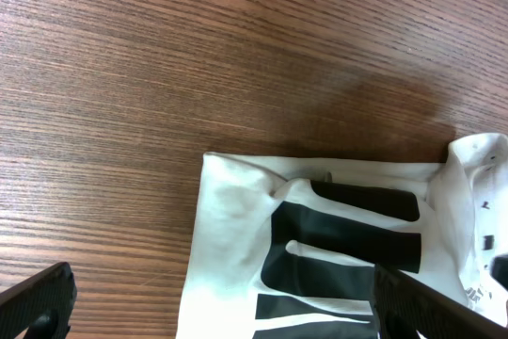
* **tool tip to the white fabric @ (467, 189):** 7 inches
* **fingertips → the cloth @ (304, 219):** 3 inches
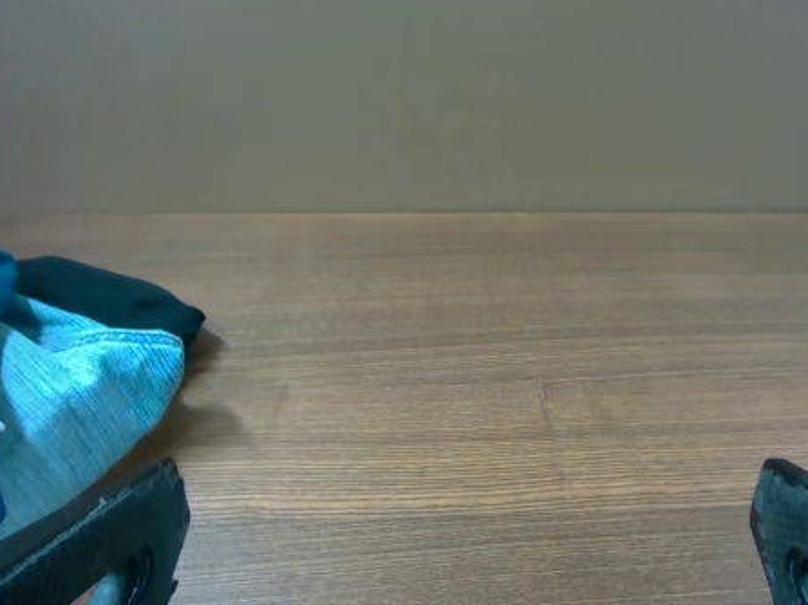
* **tool tip to the cloth @ (122, 300):** 15 inches
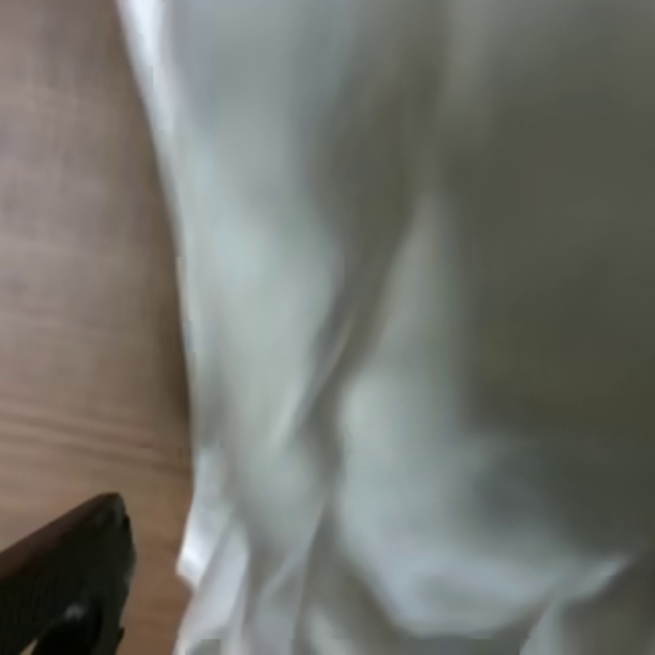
* **tool tip to the white fabric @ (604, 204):** 2 inches
